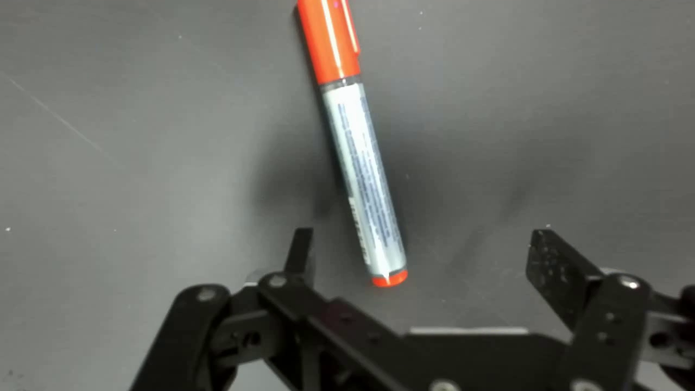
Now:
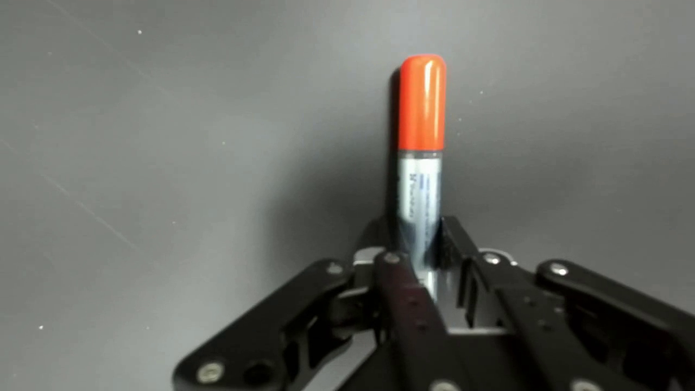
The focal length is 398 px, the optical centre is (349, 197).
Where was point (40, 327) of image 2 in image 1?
[6, 230]
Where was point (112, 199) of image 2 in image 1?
[68, 98]
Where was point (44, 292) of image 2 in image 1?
[7, 195]
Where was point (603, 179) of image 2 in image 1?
[565, 79]
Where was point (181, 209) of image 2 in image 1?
[139, 109]
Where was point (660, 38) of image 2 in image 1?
out of view
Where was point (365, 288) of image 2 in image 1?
on the gripper
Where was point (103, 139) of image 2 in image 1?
[54, 34]
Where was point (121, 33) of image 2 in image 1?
out of view
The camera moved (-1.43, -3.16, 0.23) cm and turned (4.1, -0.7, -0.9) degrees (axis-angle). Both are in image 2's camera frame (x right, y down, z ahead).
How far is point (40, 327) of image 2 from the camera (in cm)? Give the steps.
Match in image 1: (6, 230)
Lens distortion: small
Without the rotation = (6, 230) rotated by (-4.1, 0.7, 0.9) degrees = (11, 253)
Disparity in y = 253 − 327 = -74 px
Pixels from centre = 253 − 197 = 56 px
Depth = (focal length × move down − pixels from centre × move ahead) / disparity = (398 × (-3.16) − 56 × 0.23) / (-74) = (-1257.68 − 12.88) / (-74) = -1270.56 / (-74) = 17.2 cm
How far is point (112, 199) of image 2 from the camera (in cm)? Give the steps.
Match in image 1: (68, 98)
Lens distortion: small
Without the rotation = (68, 98) rotated by (-4.1, 0.7, 0.9) degrees = (81, 124)
Disparity in y = 124 − 199 = -75 px
Pixels from centre = 124 − 197 = -73 px
Depth = (focal length × move down − pixels from centre × move ahead) / disparity = (398 × (-3.16) − (-73) × 0.23) / (-75) = (-1257.68 − (-16.79)) / (-75) = -1240.89 / (-75) = 16.5 cm
